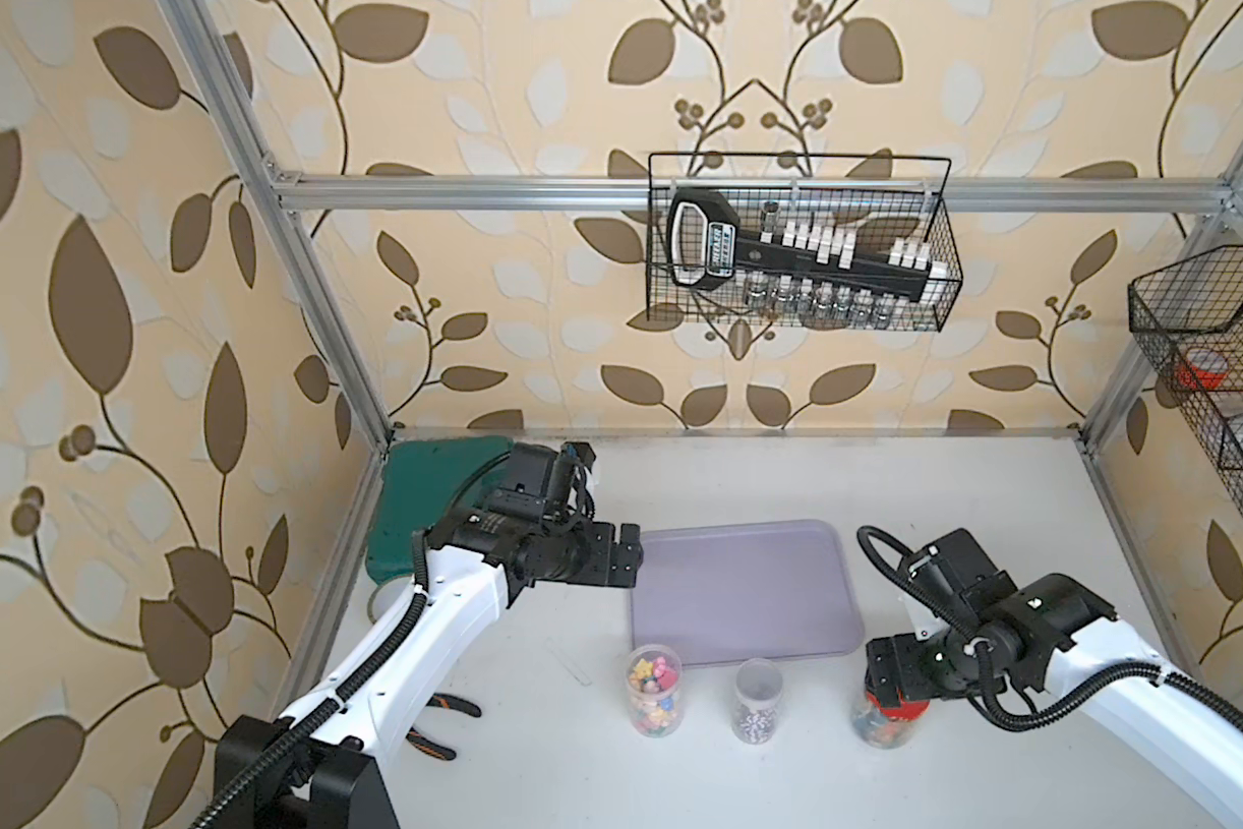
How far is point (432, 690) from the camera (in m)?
0.52
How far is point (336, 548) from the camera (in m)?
1.15
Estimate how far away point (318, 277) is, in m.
1.03
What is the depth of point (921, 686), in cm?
71.8
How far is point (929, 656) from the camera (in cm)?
70.6
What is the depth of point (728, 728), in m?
0.91
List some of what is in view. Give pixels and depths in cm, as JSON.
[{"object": "clear jar colourful candies", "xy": [654, 671], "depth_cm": 86.7}, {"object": "clear jar dark beads", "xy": [757, 689], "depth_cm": 86.5}, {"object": "black socket set rail", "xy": [792, 270], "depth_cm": 86.8}]
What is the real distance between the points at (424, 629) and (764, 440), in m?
0.81
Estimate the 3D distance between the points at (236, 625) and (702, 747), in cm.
57.5
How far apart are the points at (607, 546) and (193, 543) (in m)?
0.47
